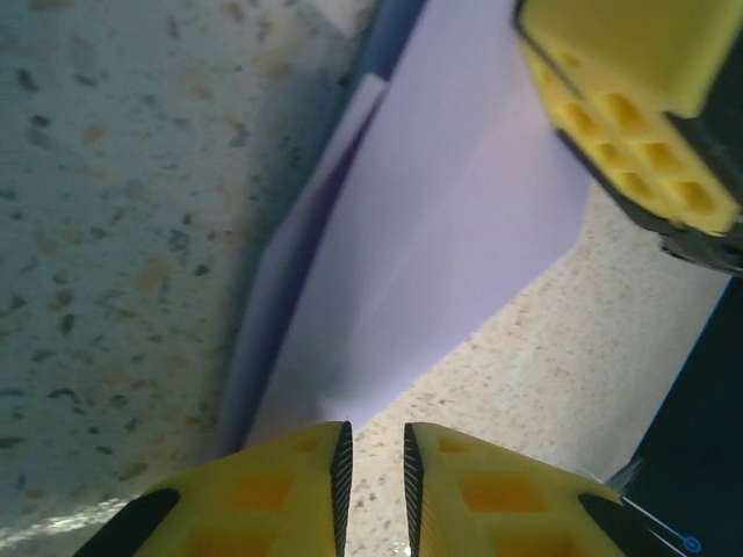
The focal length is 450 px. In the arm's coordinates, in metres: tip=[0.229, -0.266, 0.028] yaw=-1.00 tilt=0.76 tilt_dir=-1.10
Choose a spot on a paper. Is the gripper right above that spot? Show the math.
Paper: pixel (460, 203)
Going straight down, the gripper lands at: (325, 398)
Offset right in the image ≈ 0.043 m
Offset up in the image ≈ 0.037 m
Image right, in the arm's axes = (cos(yaw), sin(yaw)) = (cos(-1.00), sin(-1.00)) = (0.540, -0.841)
Image up, in the arm's axes = (-sin(yaw), cos(yaw)) = (0.841, 0.540)
Move = offset right * image right + offset up * image up = 0.043 * (0.540, -0.841) + 0.037 * (0.841, 0.540) = (0.054, -0.016) m
New position = tip + move = (0.229, -0.266) + (0.054, -0.016) = (0.283, -0.282) m
Distance to move = sqrt(0.054^2 + (-0.016)^2) = 0.056 m
Lined up (within 0.02 m)? 0.056 >= 0.02, so no
